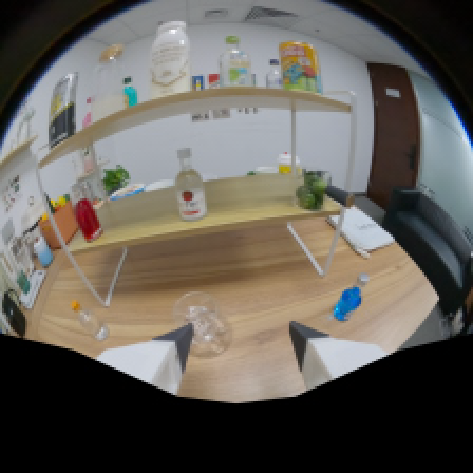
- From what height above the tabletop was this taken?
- The camera is at 29.0 cm.
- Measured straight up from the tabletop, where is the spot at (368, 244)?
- Its height is 1.7 cm.
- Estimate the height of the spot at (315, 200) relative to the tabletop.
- It's 17.9 cm up.
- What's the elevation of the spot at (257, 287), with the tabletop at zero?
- It's 0.0 cm up.
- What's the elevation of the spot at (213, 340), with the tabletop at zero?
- Its height is 4.3 cm.
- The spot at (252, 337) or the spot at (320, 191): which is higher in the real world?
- It's the spot at (320, 191).
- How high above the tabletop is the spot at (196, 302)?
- It's 5.8 cm up.
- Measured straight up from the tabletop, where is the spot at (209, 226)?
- It's 16.0 cm up.
